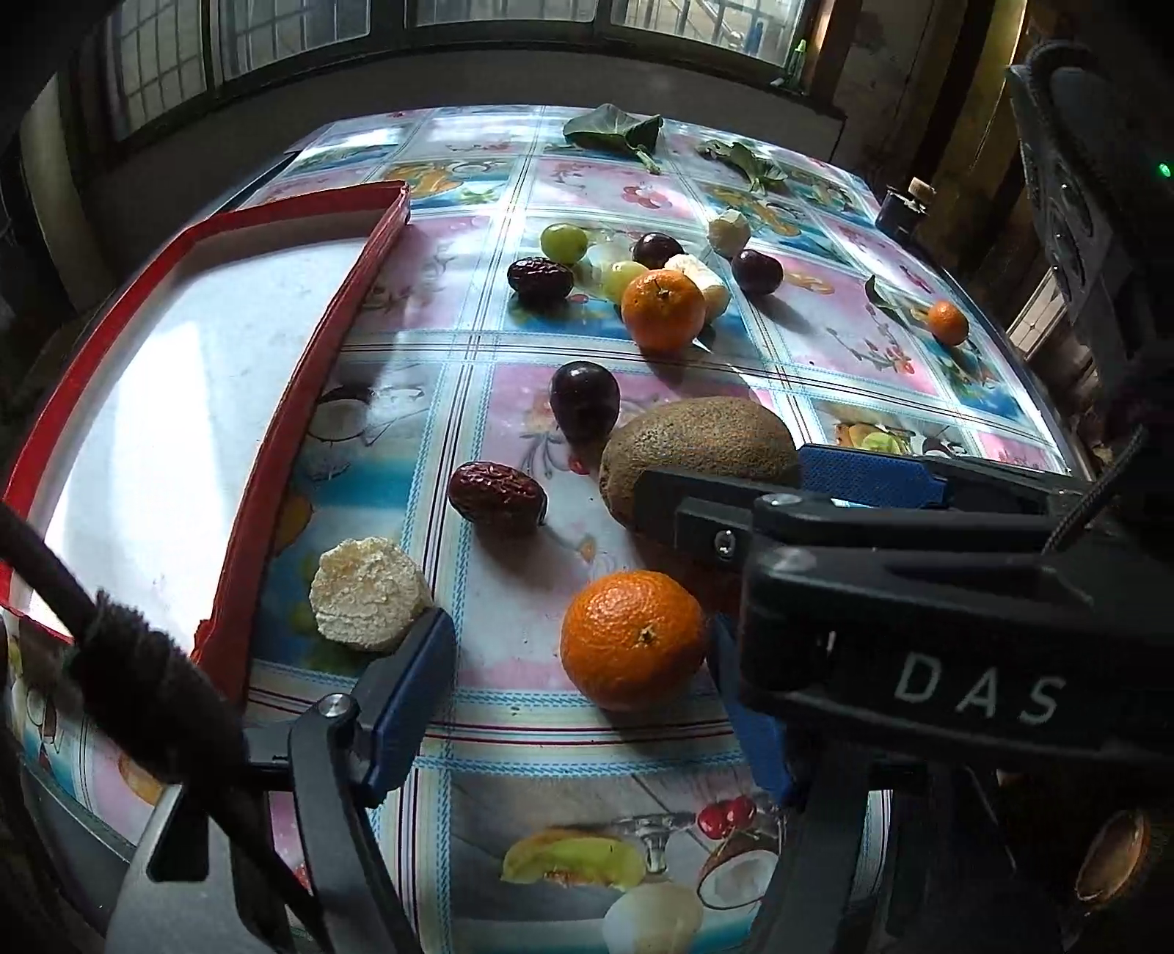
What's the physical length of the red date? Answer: 1.2 inches
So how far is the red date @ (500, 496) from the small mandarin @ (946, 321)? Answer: 13.7 inches
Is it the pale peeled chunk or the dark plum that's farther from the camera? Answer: the dark plum
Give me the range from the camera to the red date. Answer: 4.9 inches
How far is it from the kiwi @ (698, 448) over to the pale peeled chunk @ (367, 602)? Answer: 3.8 inches
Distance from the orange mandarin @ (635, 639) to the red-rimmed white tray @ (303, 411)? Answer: 5.3 inches
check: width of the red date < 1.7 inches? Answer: yep
